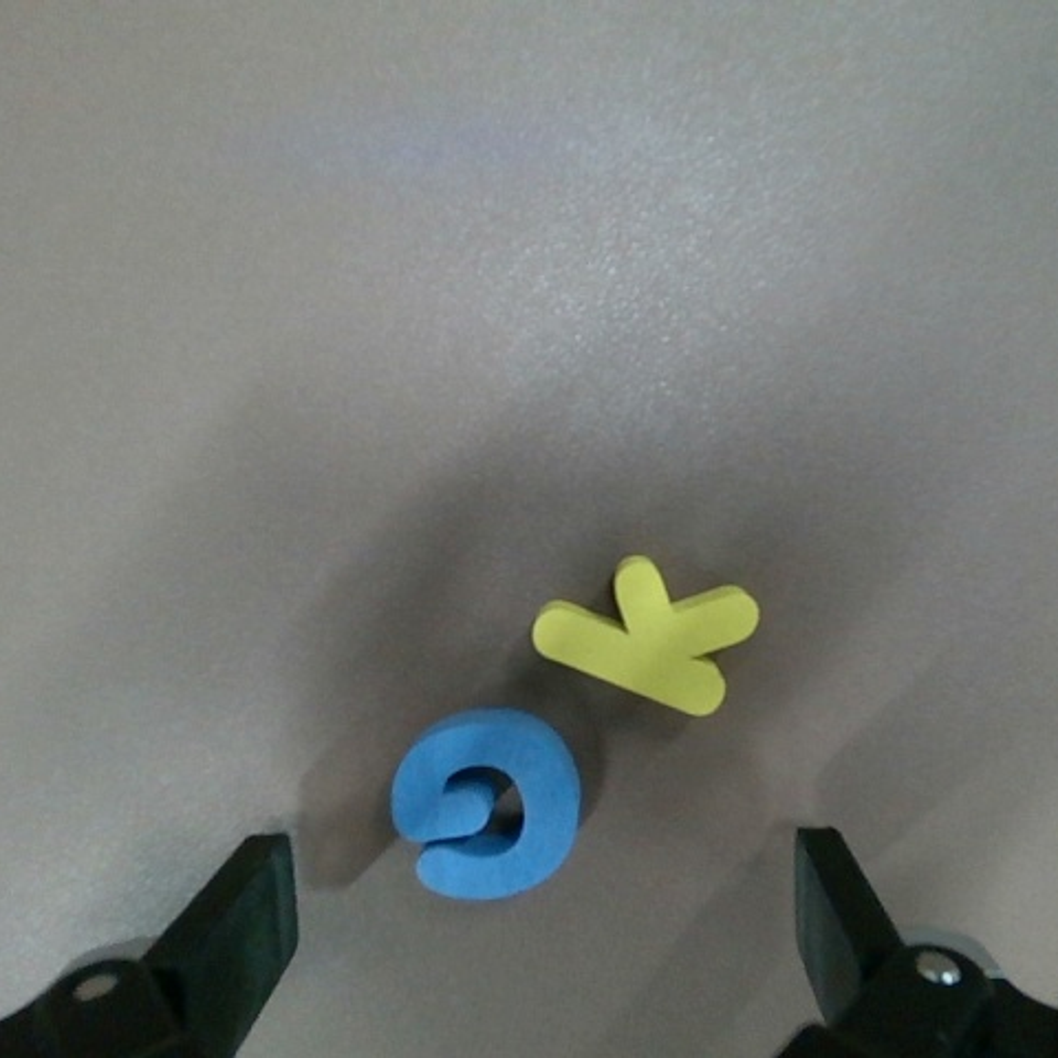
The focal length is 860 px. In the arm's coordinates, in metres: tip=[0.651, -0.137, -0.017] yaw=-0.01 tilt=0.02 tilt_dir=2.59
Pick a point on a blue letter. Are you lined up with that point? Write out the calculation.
Blue letter: at (483, 803)
Spot straight below the gripper: (546, 842)
Offset right in the picture ≈ -0.009 m
Offset up in the picture ≈ 0.016 m
Picture right, in the arm's axes = (cos(yaw), sin(yaw)) = (cos(-0.01), sin(-0.01)) = (1.000, -0.010)
Picture up, in the arm's axes = (-sin(yaw), cos(yaw)) = (0.010, 1.000)
Move = offset right × picture right + offset up × picture up = -0.009 × (1.000, -0.010) + 0.016 × (0.010, 1.000) = (-0.009, 0.016) m
New position = tip + move = (0.651, -0.137) + (-0.009, 0.016) = (0.642, -0.121) m
Length of the move = √((-0.009)² + 0.016²) = 0.018 m
Lined up (within 0.02 m)? 0.018 < 0.02, so yes
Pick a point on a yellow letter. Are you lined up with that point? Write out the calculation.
Yellow letter: at (651, 631)
Spot straight below the gripper: (546, 842)
Offset right in the picture ≈ 0.020 m
Offset up in the picture ≈ 0.045 m
Picture right, in the arm's axes = (cos(yaw), sin(yaw)) = (cos(-0.01), sin(-0.01)) = (1.000, -0.010)
Picture up, in the arm's axes = (-sin(yaw), cos(yaw)) = (0.010, 1.000)
Move = offset right × picture right + offset up × picture up = 0.020 × (1.000, -0.010) + 0.045 × (0.010, 1.000) = (0.020, 0.045) m
New position = tip + move = (0.651, -0.137) + (0.020, 0.045) = (0.671, -0.092) m
Length of the move = √(0.020² + 0.045²) = 0.049 m
Lined up (within 0.02 m)? 0.049 ≥ 0.02, so no
